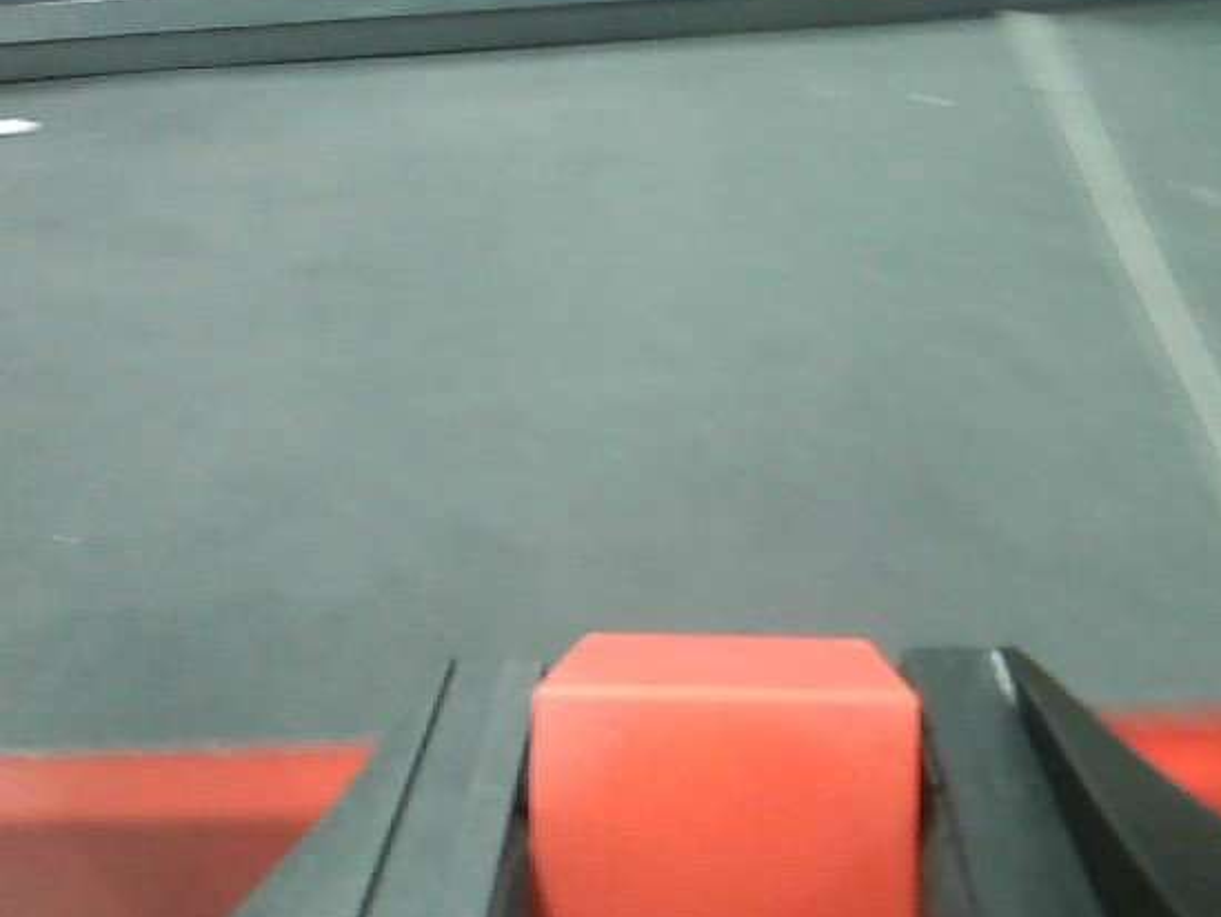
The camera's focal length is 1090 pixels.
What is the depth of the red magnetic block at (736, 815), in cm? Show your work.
Actual span ~ 3.3 cm
Edge pixels: (531, 815), (917, 815)
Span in pixels = 917 - 531 = 386 px
Distance from the camera = focal length * actual span / span in pixels = 1090 * 3.3 / 386 = 9.3 cm
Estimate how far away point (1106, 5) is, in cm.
112.3
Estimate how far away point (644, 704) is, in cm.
9.5
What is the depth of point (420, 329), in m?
0.747
